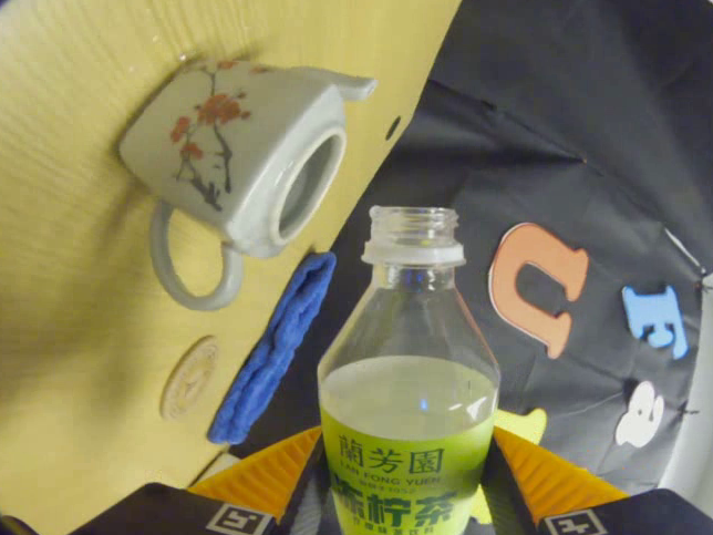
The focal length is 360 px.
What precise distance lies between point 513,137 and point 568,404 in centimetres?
87.6

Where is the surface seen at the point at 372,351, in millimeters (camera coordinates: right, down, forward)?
(5, 29, 107)

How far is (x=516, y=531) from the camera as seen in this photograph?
66mm

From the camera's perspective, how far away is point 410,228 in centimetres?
11.2

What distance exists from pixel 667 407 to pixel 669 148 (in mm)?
989

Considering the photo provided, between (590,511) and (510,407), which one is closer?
(590,511)

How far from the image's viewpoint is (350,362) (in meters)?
0.11

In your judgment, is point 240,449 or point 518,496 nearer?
point 518,496

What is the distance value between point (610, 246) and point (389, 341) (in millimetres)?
1120

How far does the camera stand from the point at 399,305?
11.1 centimetres

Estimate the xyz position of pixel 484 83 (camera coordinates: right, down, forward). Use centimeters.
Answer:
(33.2, -58.8, 81.6)

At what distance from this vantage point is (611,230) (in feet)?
3.00

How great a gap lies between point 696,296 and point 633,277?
54.8 centimetres

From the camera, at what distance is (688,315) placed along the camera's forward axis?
0.93 metres

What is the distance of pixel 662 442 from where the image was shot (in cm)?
72.5

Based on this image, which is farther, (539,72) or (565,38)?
(539,72)

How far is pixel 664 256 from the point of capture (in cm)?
97.0
